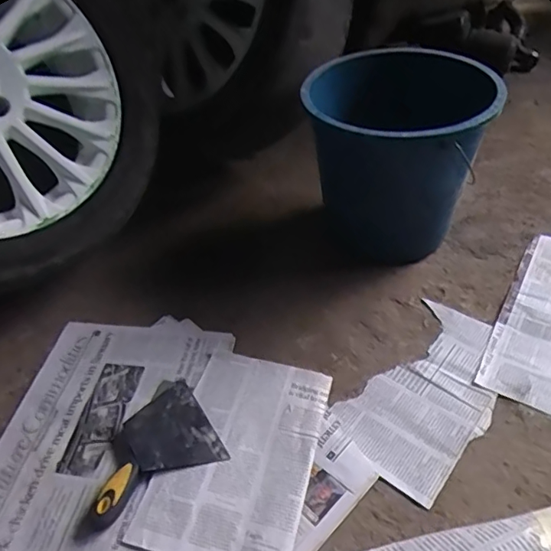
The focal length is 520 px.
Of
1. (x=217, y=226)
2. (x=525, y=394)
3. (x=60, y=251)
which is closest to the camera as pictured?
(x=525, y=394)

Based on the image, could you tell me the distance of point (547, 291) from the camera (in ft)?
2.693

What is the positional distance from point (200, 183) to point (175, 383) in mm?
374

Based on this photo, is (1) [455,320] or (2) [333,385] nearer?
(2) [333,385]

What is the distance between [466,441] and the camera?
646mm

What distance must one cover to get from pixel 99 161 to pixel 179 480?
0.500 meters

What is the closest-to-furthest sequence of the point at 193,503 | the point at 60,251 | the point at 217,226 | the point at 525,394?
the point at 193,503, the point at 525,394, the point at 60,251, the point at 217,226

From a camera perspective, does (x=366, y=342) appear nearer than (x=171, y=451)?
No

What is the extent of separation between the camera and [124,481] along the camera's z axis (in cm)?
61.0

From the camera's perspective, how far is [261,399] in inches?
27.57

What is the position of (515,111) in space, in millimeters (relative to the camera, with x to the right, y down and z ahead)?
(588, -402, 1266)

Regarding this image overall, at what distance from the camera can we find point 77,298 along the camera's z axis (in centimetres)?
93.5

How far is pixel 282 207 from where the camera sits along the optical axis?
1153mm

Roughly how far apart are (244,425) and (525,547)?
377 mm

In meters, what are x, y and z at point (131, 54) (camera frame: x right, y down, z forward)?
(-0.252, -0.386, 0.904)

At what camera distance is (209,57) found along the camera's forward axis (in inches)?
35.06

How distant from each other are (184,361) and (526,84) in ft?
3.983

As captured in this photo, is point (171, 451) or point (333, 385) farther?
point (333, 385)

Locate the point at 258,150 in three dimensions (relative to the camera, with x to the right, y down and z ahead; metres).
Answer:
(-0.033, -0.242, 1.000)

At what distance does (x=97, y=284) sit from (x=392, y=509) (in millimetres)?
628

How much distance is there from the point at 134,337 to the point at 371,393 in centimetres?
37.4

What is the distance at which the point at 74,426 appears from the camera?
2.301ft

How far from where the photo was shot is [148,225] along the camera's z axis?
89.1 cm
